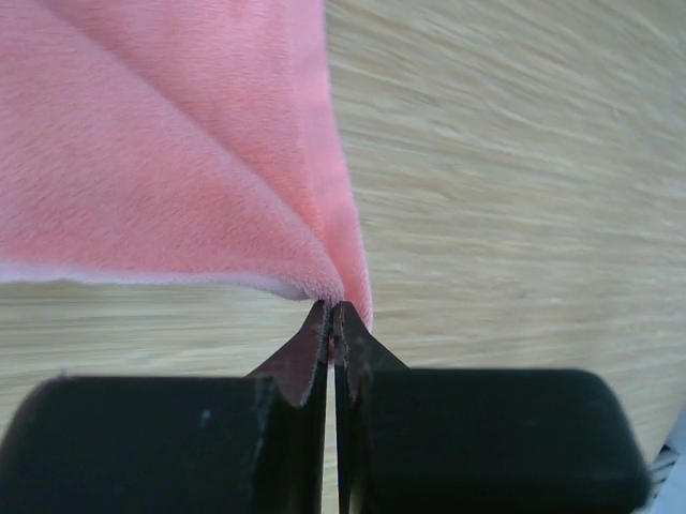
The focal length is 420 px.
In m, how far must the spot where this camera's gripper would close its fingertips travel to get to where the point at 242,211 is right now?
0.051

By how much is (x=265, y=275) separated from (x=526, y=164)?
0.166 metres

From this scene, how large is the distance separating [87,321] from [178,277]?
39 mm

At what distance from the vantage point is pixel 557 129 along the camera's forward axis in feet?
0.788

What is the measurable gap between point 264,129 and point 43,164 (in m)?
0.075

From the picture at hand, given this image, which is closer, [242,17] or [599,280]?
[242,17]

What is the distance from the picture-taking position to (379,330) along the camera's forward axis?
0.233 metres

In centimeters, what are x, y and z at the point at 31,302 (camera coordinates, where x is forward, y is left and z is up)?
(15.0, 11.3, -1.6)

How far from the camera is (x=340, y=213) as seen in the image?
0.189 m

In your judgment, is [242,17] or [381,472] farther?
[242,17]

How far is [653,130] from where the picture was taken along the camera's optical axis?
28.3cm

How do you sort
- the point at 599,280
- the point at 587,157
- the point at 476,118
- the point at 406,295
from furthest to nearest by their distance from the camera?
1. the point at 599,280
2. the point at 587,157
3. the point at 406,295
4. the point at 476,118

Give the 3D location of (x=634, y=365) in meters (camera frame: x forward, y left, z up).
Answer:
(0.405, -0.282, -0.104)

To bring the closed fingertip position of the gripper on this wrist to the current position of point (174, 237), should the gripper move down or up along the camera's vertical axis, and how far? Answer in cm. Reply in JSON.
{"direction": "up", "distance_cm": 2.6}

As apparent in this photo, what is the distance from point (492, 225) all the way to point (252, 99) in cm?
15.4

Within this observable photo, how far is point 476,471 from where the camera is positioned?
30 mm

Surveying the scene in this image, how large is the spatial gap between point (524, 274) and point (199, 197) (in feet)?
0.696

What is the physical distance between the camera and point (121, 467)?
0.030m

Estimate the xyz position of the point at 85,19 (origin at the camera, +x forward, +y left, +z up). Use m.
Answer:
(0.129, 0.080, 0.075)

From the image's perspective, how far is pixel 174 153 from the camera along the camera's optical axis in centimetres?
14.9

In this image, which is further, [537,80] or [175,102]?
[537,80]

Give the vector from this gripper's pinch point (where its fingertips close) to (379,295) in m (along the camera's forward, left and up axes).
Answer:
(0.075, -0.022, -0.001)

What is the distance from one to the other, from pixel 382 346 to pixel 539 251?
0.211 m

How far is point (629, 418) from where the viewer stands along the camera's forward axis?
0.447m

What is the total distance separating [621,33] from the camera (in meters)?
0.235

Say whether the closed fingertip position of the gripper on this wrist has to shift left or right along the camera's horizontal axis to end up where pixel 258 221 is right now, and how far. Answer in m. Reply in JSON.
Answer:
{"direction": "left", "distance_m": 0.029}

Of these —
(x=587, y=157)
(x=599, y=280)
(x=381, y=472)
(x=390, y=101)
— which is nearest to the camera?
(x=381, y=472)
